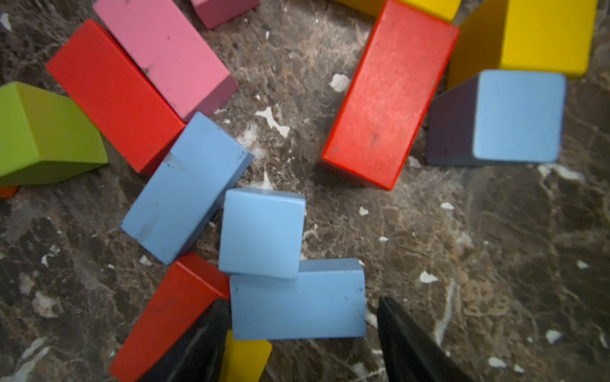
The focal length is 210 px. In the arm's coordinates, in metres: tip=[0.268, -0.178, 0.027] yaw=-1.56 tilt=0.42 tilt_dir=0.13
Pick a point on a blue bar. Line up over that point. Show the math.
Blue bar: pixel (296, 317)
Spot straight below the gripper: (300, 305)
Gap right in the picture ≈ -0.002 m
Gap up in the picture ≈ -0.005 m
Picture right, in the arm's axes = (cos(yaw), sin(yaw)) = (cos(-1.56), sin(-1.56)) = (0.011, -1.000)
Picture up, in the arm's axes = (-sin(yaw), cos(yaw)) = (1.000, 0.011)
Move = gap right · picture right + gap up · picture up = -0.002 · (0.011, -1.000) + (-0.005) · (1.000, 0.011) = (-0.005, 0.002) m
Target = tip + move = (0.268, -0.178) + (-0.005, 0.002) = (0.263, -0.176) m
Distance to move = √((-0.005)² + 0.002²) = 0.005 m
Lined up to begin with (within 0.02 m)? 0.005 < 0.02, so yes
